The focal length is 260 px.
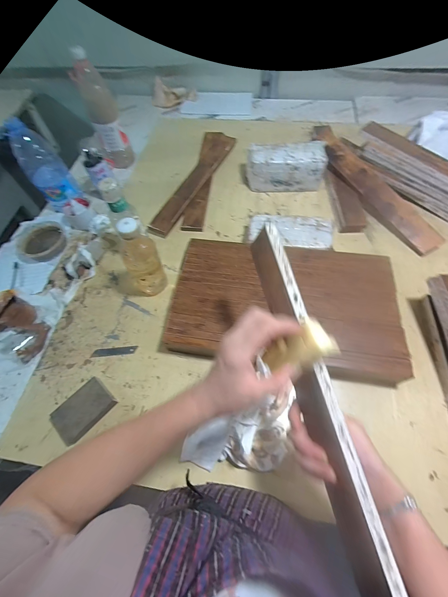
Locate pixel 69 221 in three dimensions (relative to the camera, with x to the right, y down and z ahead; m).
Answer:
(-0.453, -0.225, 0.748)

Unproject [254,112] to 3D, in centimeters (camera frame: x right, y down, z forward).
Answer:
(12.2, -75.3, 103.4)

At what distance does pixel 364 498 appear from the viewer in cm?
25.4

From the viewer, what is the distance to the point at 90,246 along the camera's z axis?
66.4cm

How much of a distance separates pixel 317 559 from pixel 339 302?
39.9 centimetres

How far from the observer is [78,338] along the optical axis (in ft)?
1.889

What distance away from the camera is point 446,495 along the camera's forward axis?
41.6 centimetres

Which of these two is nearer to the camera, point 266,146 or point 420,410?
point 420,410

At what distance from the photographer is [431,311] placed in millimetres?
539

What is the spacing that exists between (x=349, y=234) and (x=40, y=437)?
84.5cm

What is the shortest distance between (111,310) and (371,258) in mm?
609

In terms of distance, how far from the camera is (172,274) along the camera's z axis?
0.650 m

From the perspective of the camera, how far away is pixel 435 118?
0.741 meters

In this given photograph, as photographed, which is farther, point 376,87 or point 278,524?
point 376,87

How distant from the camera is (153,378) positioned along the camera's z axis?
20.82 inches

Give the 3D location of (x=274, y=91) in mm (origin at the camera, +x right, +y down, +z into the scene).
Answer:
(211, -860, 1061)

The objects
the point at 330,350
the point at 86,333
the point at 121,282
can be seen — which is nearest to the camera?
the point at 330,350

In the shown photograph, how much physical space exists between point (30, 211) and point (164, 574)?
189.1 centimetres

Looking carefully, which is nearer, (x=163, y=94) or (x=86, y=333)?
(x=86, y=333)

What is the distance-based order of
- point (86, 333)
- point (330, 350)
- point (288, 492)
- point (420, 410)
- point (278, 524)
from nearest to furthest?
1. point (330, 350)
2. point (278, 524)
3. point (288, 492)
4. point (420, 410)
5. point (86, 333)

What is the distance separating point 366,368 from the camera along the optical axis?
462 millimetres

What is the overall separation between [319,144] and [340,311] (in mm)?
521

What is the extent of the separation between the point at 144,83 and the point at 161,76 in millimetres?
85
